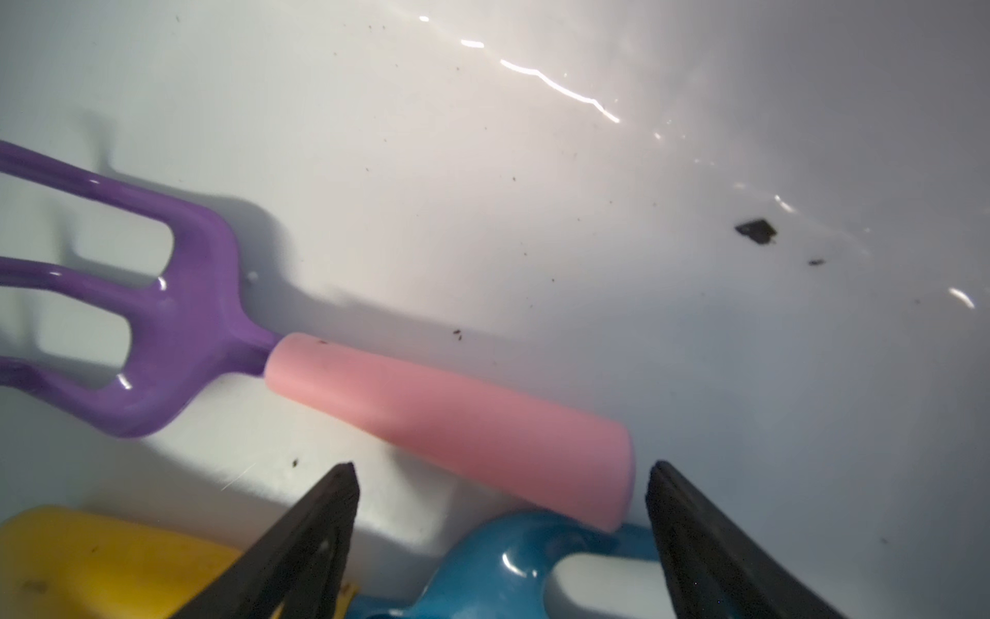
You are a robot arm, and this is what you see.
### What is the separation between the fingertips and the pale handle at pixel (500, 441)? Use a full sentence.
The gap between the jaw tips and the pale handle at pixel (500, 441) is about 0.7 in.

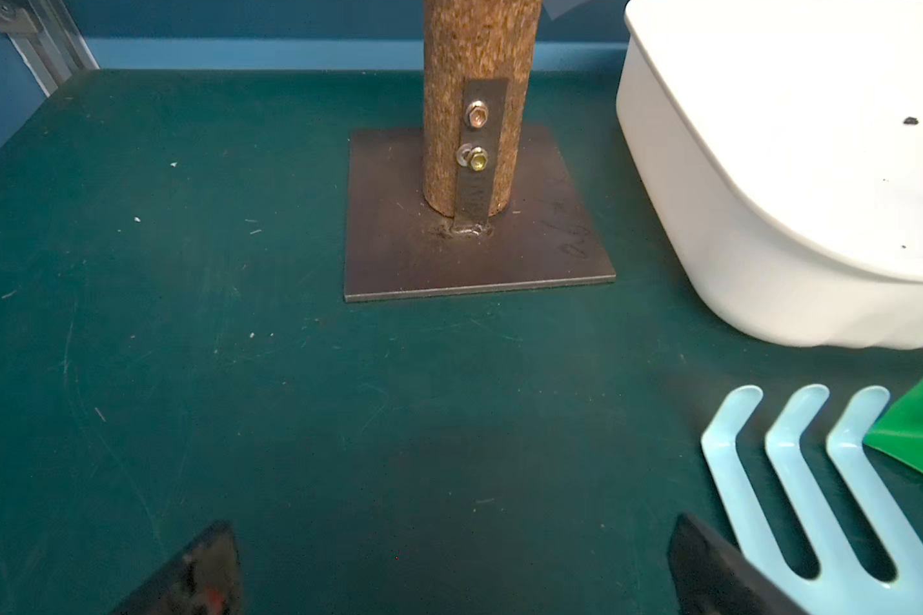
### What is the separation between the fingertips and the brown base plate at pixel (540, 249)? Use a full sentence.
The gap between the jaw tips and the brown base plate at pixel (540, 249) is about 6.3 in.

